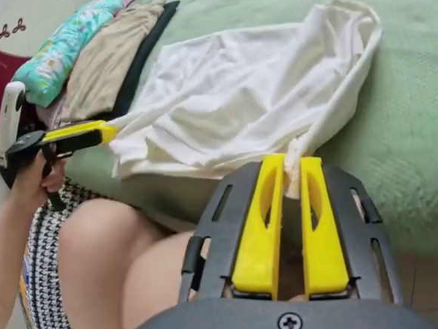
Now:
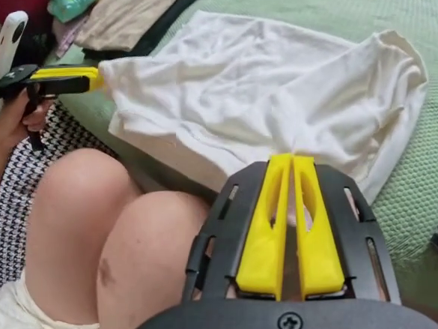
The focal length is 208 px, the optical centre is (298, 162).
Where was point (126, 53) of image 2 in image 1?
[110, 112]
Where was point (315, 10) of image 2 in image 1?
[264, 10]
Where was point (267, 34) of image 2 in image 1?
[227, 43]
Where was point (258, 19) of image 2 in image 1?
[216, 33]
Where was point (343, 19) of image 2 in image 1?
[291, 7]
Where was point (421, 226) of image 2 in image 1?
[431, 172]
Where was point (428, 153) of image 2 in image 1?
[413, 98]
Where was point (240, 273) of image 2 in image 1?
moved
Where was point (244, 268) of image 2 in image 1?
moved
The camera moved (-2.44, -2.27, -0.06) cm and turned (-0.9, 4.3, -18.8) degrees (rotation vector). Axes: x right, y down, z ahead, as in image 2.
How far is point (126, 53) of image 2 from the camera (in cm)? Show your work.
In image 1: (110, 112)
Lens distortion: too large to triangulate
Depth ~ 28.7 cm
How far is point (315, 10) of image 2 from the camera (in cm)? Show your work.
In image 1: (264, 10)
Lens distortion: too large to triangulate
Depth ~ 32.9 cm
